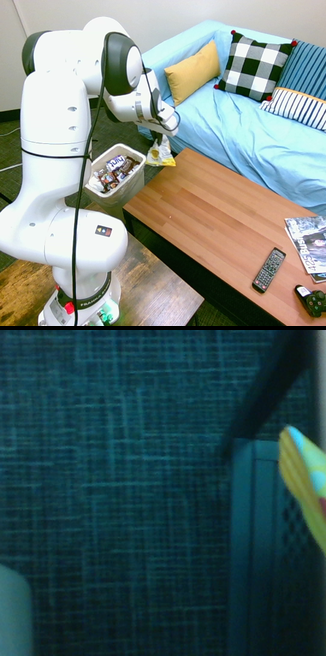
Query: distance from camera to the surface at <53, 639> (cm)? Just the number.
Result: 75.2
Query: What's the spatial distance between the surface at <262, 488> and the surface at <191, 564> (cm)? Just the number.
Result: 11.2
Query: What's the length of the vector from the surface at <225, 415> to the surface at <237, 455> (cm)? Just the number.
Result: 6.8
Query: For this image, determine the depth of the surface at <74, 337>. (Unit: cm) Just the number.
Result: 79.5
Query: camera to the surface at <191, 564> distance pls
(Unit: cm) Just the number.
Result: 76.7
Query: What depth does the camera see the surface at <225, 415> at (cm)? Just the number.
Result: 79.1
